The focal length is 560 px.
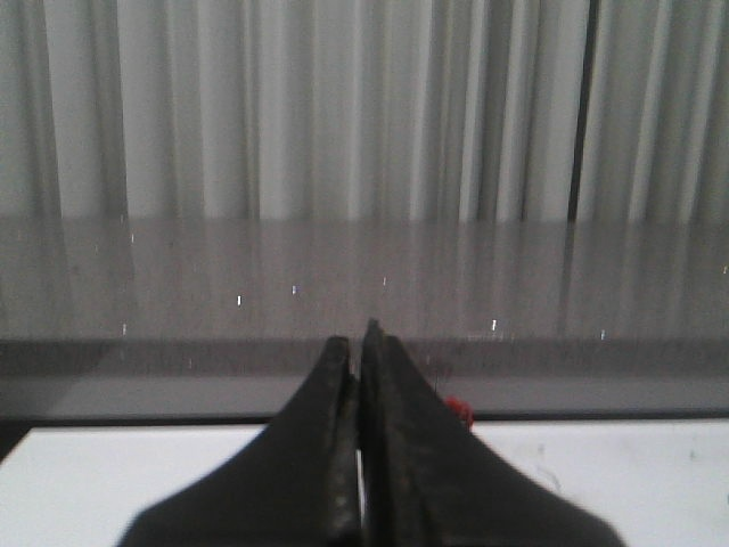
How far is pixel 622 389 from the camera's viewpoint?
59.9 centimetres

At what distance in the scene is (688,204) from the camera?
1245mm

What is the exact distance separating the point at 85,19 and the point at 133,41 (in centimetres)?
10.4

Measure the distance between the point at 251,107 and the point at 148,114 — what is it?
20.4 centimetres

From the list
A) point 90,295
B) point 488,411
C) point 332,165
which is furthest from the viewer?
point 332,165

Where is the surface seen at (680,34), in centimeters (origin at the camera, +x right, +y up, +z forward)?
(65.9, 44.6, 117.6)

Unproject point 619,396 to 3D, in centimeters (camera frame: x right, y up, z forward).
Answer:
(27.1, -15.8, 60.1)

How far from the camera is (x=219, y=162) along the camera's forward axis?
1.19 meters

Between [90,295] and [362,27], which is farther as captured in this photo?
[362,27]

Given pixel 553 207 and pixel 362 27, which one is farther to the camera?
pixel 553 207

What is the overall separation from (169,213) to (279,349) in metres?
0.73

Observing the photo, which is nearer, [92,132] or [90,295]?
[90,295]

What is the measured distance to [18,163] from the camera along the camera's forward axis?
1150 millimetres

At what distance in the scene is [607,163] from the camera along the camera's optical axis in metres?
1.24

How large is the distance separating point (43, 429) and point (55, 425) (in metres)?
0.01

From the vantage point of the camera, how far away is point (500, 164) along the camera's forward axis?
1.22 metres

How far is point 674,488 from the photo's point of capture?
19.24 inches

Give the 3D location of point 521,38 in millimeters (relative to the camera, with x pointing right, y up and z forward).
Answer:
(315, 425, 1139)

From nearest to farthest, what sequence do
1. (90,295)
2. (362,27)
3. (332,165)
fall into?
(90,295) < (362,27) < (332,165)

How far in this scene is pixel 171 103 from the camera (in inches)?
45.60

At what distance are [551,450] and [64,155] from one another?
105.0cm

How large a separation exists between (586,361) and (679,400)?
0.12 m

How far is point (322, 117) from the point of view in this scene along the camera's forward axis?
1.20 meters
